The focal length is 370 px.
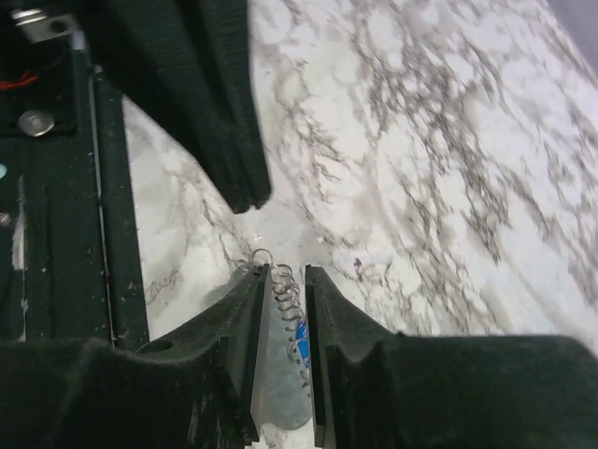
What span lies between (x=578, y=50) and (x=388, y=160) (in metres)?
0.45

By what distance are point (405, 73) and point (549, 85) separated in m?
0.25

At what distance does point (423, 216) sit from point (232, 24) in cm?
36.0

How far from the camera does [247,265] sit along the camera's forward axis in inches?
14.08

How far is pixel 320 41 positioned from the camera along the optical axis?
19.09 inches

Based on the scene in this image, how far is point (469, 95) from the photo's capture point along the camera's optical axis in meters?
0.51

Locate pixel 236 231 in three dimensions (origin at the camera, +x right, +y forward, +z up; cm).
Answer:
(-6.5, 36.8, -0.4)

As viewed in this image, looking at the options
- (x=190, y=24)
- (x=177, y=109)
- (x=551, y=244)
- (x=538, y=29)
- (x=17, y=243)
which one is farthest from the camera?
(x=538, y=29)

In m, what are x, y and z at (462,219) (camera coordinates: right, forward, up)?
(0.191, 0.432, 0.009)

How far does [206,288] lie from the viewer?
1.122 feet

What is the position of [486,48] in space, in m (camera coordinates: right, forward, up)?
(0.283, 0.555, 0.274)

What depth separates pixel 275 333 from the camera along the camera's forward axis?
340mm

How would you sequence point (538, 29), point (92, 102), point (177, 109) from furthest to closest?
1. point (538, 29)
2. point (92, 102)
3. point (177, 109)

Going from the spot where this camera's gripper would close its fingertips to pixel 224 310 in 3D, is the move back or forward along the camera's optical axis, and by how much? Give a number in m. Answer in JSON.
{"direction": "back", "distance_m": 0.052}

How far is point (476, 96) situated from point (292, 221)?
1.101ft

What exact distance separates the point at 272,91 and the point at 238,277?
0.36 m

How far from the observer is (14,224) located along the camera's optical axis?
32.3cm

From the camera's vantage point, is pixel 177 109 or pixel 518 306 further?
pixel 518 306

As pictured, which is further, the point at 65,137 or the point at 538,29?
the point at 538,29

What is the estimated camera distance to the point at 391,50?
1.670 ft

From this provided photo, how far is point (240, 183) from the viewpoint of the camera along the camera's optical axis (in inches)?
4.90

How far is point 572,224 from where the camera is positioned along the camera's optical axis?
1.530ft

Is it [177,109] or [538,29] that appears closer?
[177,109]

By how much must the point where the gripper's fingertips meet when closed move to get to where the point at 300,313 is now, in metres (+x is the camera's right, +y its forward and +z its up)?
(0.004, 0.202, -0.063)

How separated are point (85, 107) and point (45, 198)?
10.9 cm

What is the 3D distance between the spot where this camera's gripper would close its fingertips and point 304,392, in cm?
22.0

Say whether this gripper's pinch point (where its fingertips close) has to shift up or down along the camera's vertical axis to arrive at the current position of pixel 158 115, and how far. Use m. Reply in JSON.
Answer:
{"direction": "up", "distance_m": 0.061}
